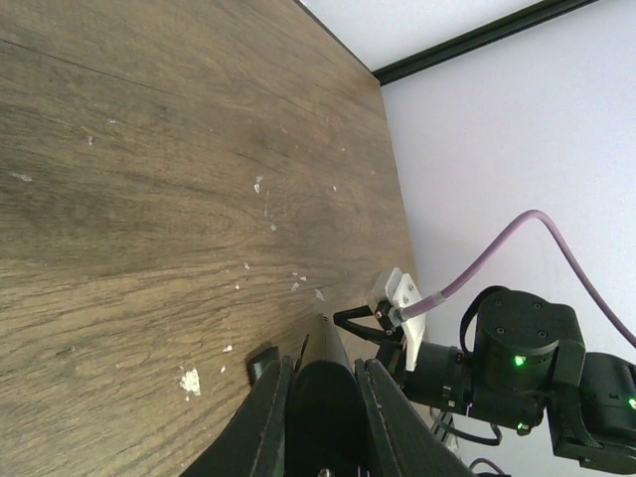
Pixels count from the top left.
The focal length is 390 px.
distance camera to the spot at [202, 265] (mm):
306
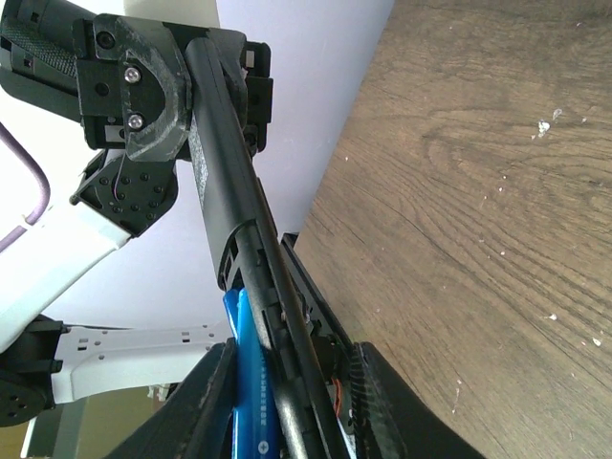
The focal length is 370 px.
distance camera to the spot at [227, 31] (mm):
189
